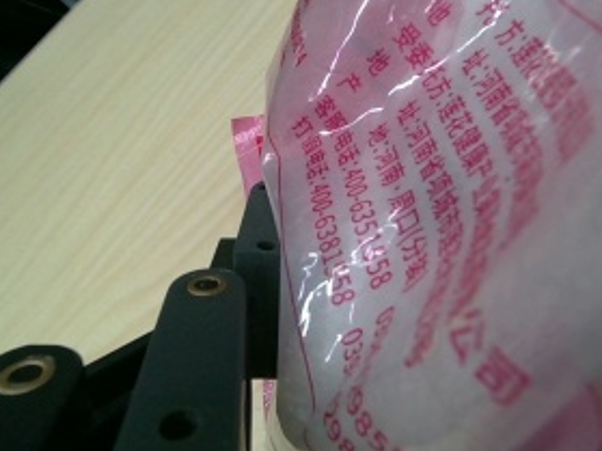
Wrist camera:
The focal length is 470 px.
Input: Find the distance between the packet at (505,225) and the camera. No need to be exact.
Output: Approximately 3 in.
Input: At what distance from the camera does the point at (307,424) appear? No need to be exact.
Output: Close to 3 in.
Input: What's nearer the camera in this picture, the point at (229,139) or the point at (452,199)?
Output: It looks like the point at (452,199) is nearer.
Input: depth of the point at (301,443)
No need to be exact.
Output: Roughly 3 in.
Input: What depth would a depth sensor at the camera report for the point at (566,33)? No need to be exact.
Output: Estimated at 3 in.
Input: Estimate depth: the point at (512,65). No need to be exact.
Output: The camera is 3 in from the point at (512,65).
